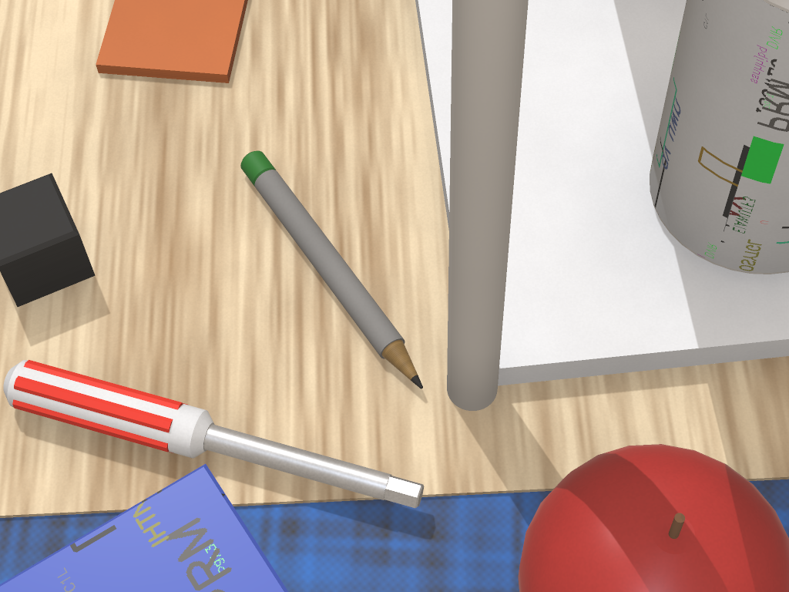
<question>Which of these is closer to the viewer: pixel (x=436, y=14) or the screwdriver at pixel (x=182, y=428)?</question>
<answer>Of pixel (x=436, y=14) and the screwdriver at pixel (x=182, y=428), nearest the camera position is the screwdriver at pixel (x=182, y=428).</answer>
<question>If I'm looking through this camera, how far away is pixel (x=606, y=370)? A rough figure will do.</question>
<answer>Measured from the camera, pixel (x=606, y=370) is 440 mm away.</answer>
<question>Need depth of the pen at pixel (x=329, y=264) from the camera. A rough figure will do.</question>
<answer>The distance from the camera to the pen at pixel (x=329, y=264) is 455 mm.</answer>
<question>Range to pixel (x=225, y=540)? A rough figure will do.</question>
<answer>In this image, the depth of pixel (x=225, y=540) is roughly 289 mm.</answer>
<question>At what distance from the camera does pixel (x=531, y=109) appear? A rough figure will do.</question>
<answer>As far as I can tell, pixel (x=531, y=109) is 483 mm from the camera.</answer>
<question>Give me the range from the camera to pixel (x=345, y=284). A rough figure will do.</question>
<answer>Measured from the camera, pixel (x=345, y=284) is 451 mm away.</answer>
